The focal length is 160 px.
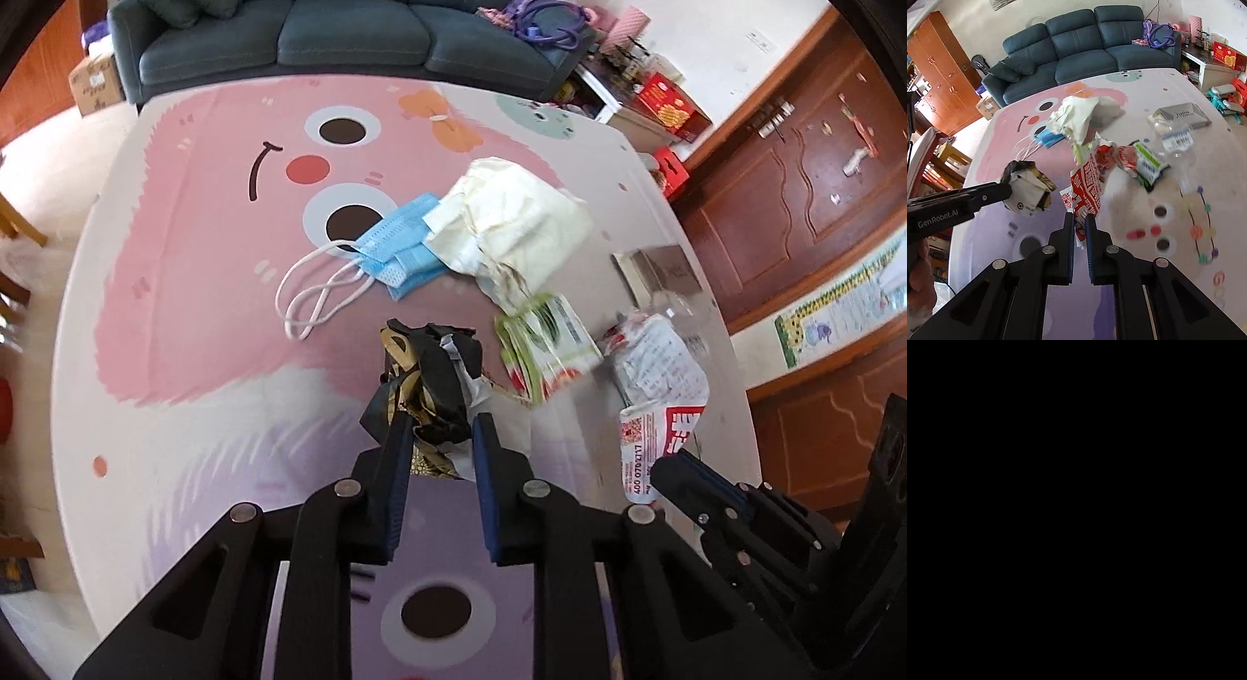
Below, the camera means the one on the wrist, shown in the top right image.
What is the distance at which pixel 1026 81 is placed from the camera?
146.2 cm

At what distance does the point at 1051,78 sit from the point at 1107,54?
65.5 cm

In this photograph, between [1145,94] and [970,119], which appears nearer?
[1145,94]

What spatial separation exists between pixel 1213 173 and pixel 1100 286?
0.229 metres

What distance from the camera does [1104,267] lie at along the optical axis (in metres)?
0.067

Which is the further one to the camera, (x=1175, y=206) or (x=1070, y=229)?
(x=1175, y=206)

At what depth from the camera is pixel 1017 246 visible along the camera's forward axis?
0.690 feet

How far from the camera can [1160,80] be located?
0.354 m

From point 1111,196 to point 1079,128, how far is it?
0.355 feet

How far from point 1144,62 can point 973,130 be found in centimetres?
257.8

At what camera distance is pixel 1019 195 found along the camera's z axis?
17.5cm

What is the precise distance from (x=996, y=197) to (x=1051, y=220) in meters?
0.093

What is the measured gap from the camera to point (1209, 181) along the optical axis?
17.9 centimetres

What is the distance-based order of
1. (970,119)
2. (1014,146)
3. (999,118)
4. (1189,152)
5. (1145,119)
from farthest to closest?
(970,119) → (999,118) → (1014,146) → (1145,119) → (1189,152)

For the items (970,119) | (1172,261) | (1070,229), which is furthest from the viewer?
(970,119)

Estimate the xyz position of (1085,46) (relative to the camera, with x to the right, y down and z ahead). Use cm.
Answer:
(10.4, -157.0, 159.3)

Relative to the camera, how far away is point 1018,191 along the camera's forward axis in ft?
0.573

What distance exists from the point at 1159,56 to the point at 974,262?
1.890 metres

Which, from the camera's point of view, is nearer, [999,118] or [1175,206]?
[1175,206]

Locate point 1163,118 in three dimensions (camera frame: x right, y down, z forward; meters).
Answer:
(0.153, -0.094, 0.247)

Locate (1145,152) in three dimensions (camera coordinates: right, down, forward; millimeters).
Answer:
(99, -26, 217)

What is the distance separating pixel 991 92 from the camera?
145.7cm

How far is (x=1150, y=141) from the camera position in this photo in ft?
0.819
